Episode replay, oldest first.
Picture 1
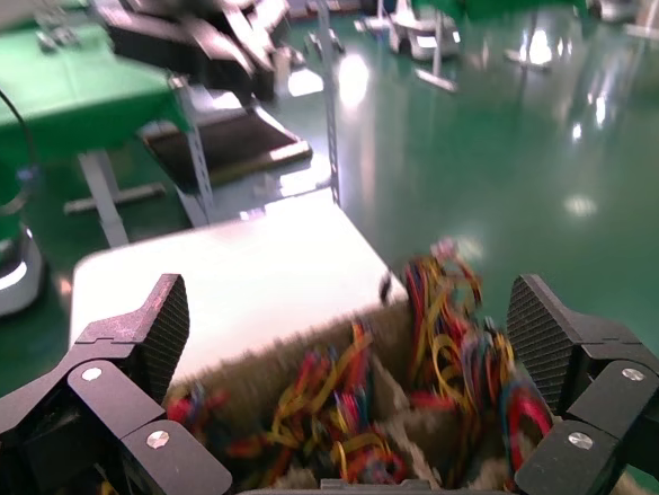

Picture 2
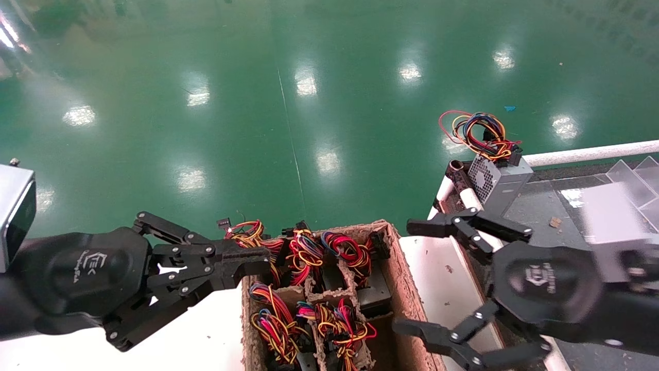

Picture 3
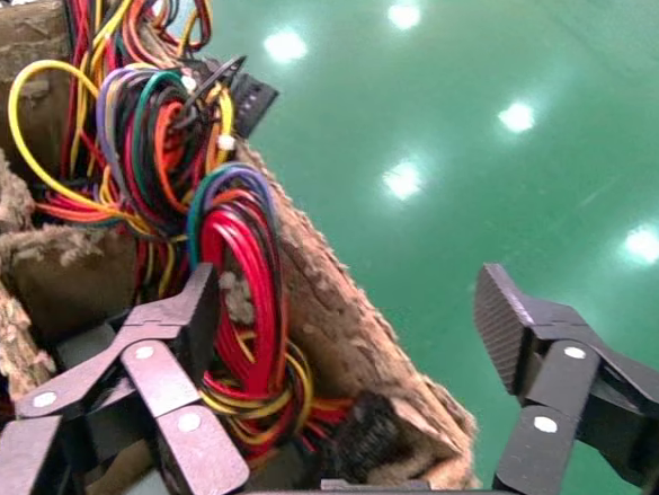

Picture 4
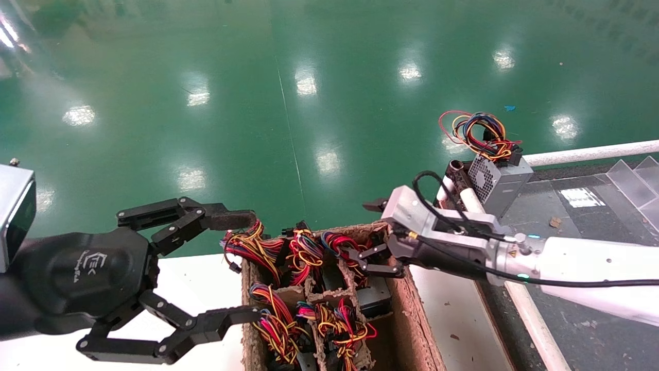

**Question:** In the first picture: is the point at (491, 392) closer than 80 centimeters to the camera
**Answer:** yes

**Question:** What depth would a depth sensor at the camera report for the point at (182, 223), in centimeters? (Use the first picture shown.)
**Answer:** about 197.7 centimeters

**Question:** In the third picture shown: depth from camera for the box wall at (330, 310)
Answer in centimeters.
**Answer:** about 17.7 centimeters

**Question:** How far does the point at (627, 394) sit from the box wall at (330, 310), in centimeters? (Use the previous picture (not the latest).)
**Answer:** about 9.7 centimeters

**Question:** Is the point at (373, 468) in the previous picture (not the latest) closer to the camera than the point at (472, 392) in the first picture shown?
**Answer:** yes

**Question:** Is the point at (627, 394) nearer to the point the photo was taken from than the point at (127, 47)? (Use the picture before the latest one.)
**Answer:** yes

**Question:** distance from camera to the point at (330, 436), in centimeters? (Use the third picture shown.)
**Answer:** about 17.9 centimeters

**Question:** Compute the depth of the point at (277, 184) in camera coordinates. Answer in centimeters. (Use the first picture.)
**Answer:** about 167.1 centimeters

